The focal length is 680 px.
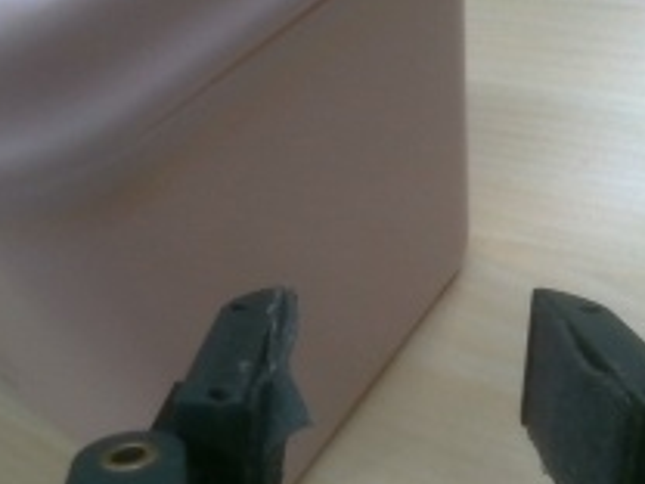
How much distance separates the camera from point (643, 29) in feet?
1.231

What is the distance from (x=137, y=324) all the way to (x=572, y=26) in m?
0.341

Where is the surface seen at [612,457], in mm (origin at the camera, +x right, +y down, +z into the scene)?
(31, 23, 70)

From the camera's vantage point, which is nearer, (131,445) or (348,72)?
(131,445)

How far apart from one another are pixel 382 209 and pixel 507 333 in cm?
7.1

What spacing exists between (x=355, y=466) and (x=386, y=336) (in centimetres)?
4.3

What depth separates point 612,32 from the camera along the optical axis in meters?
0.378

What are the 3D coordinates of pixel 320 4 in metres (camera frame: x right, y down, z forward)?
(0.000, -0.051, 0.150)

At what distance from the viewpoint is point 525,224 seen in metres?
0.271

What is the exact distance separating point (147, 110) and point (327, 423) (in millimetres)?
120

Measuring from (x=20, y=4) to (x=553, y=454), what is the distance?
100 mm

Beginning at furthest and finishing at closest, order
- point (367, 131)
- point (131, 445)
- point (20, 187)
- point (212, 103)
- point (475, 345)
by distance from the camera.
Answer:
point (475, 345) → point (367, 131) → point (212, 103) → point (20, 187) → point (131, 445)

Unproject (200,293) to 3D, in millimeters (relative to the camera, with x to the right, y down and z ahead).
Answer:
(-26, 11, 144)

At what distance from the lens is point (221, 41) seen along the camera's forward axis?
12.9 centimetres

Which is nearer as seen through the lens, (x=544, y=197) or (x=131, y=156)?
(x=131, y=156)

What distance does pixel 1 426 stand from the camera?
9.57 inches

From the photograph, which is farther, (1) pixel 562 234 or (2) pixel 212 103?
(1) pixel 562 234

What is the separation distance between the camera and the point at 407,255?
0.219 m

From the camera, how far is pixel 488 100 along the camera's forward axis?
34.8 centimetres

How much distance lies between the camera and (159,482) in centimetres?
6.3

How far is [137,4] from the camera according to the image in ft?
0.381

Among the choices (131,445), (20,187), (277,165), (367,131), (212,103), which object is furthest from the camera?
(367,131)

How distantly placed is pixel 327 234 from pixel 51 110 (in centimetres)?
8.5
